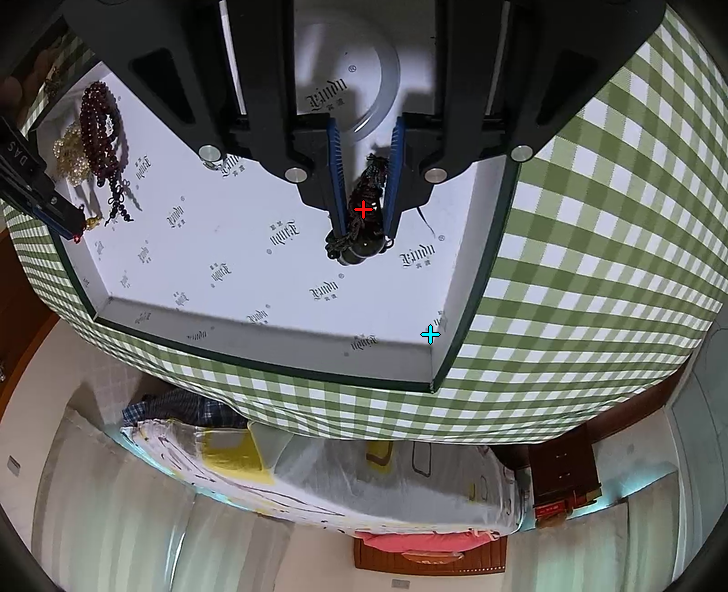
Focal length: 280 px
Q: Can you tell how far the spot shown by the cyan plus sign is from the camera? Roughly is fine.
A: 18 cm
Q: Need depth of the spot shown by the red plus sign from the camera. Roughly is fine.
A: 12 cm
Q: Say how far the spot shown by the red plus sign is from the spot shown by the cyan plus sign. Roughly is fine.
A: 10 cm
